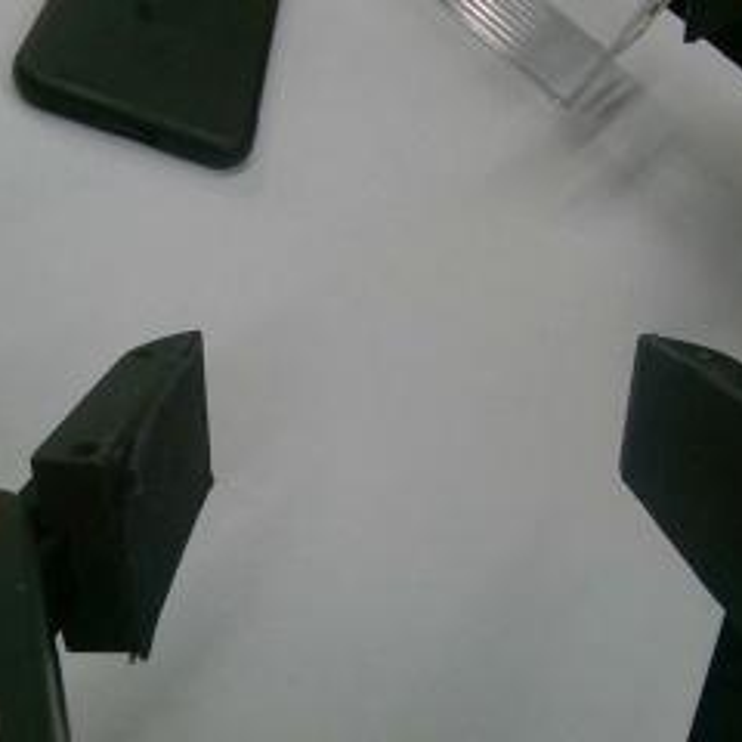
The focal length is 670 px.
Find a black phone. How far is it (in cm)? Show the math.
Position in the image: (146, 69)
Edge pixels: (23, 46), (260, 87)
Size in the image = √((260 − 23)² + (87 − 46)²) = 241 px
Actual size ≈ 7.8 cm
Depth = focal length × actual size ÷ size in the image = 670 × 7.8 ÷ 241 = 21.7 cm
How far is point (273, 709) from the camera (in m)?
0.152
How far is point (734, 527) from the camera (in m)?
0.080
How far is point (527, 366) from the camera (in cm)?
24.3
